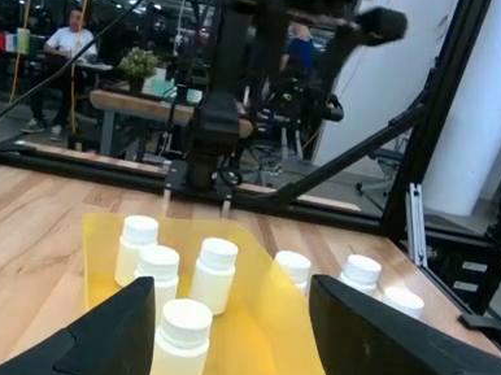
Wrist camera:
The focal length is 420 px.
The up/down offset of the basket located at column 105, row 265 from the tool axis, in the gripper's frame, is 6 in down.
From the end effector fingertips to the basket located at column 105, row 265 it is 14 in.
